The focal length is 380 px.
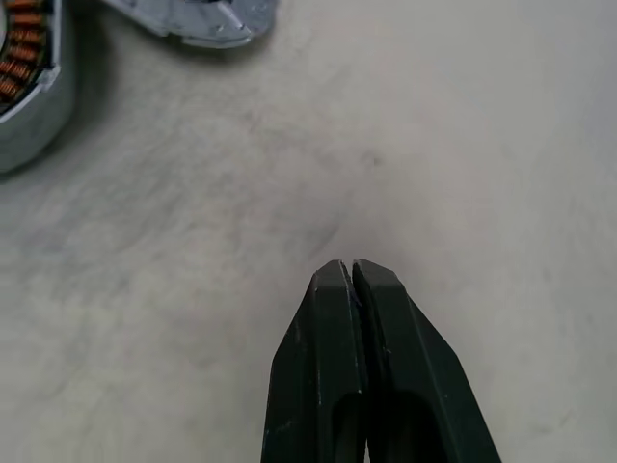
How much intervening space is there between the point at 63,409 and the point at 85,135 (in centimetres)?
8.6

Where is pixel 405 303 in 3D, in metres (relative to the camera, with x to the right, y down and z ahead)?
(0.019, 0.013, 0.072)

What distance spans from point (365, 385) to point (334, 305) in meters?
0.02

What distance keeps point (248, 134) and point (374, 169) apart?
0.06 meters

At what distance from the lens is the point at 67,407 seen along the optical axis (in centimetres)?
11.3

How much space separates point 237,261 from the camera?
14.2 cm

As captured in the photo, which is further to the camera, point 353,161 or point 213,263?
point 353,161

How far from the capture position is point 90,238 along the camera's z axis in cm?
12.4

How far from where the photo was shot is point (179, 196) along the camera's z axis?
13.8cm

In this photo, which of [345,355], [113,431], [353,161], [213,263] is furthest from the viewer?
[353,161]

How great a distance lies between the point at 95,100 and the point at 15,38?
0.03 meters

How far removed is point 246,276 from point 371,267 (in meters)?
0.07

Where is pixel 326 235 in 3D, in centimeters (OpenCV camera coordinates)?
(1.0, 0.2, 15.9)

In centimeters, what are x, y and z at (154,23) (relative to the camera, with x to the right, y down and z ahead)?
(-4.6, -6.4, 11.7)

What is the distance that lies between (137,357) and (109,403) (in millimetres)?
15

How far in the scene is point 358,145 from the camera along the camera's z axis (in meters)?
0.17

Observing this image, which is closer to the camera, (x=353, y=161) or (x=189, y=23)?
(x=189, y=23)

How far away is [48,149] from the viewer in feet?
0.40

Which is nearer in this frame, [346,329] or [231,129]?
[346,329]

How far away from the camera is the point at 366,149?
17.6cm

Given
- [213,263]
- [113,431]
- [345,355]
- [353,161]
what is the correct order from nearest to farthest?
[345,355] → [113,431] → [213,263] → [353,161]

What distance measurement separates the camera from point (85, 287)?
121mm

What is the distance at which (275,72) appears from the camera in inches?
6.43
